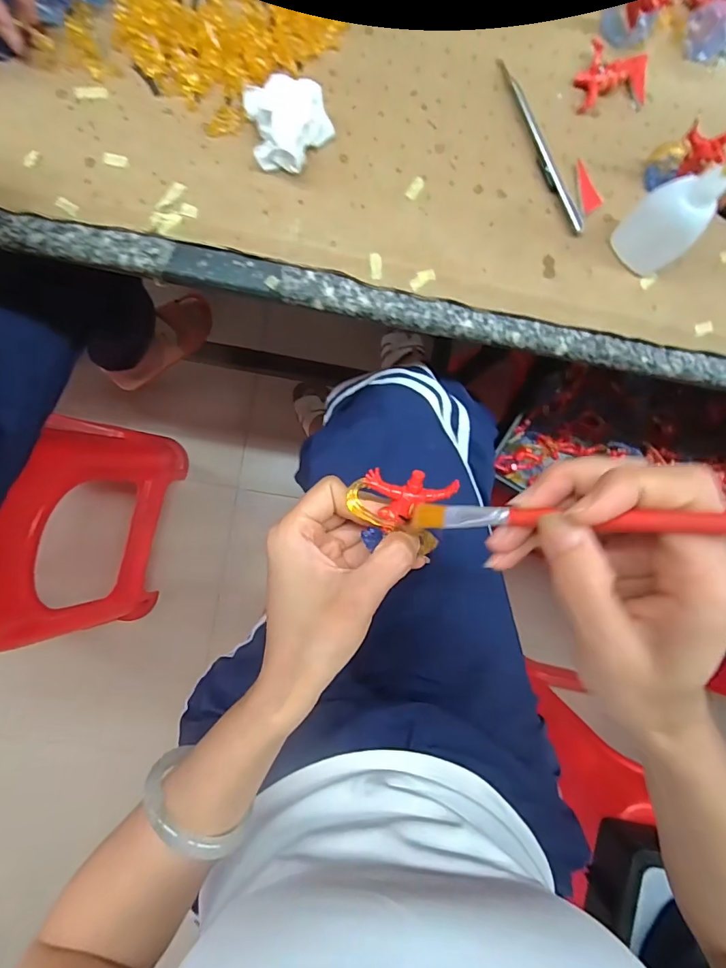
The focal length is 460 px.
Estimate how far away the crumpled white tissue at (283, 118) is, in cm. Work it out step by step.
Opposite edges: (288, 75), (289, 173)
Physical size ≈ 6.7 cm
Size in pixels = √((289 - 288)² + (173 - 75)²) = 98 px
Depth = focal length × physical size / size in pixels = 460 × 6.7 / 98 = 31.4 cm
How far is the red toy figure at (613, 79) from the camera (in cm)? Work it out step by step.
Opposite edges: (572, 81), (646, 81)
Physical size ≈ 5.5 cm
Size in pixels = 646 - 572 = 74 px
Depth = focal length × physical size / size in pixels = 460 × 5.5 / 74 = 34.2 cm
